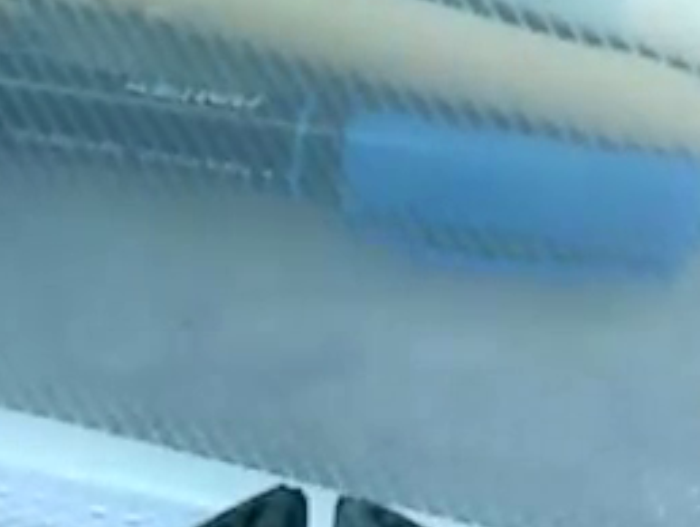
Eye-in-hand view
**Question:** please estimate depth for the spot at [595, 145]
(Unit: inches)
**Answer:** 5.4 in.

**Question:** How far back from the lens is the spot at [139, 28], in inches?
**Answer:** 5.7 in.

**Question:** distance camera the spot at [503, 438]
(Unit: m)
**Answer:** 0.134 m.

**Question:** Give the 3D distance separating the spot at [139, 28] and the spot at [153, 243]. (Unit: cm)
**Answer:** 2.6 cm.

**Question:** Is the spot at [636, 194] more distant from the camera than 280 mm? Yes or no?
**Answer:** No.

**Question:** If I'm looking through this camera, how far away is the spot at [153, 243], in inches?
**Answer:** 5.5 in.

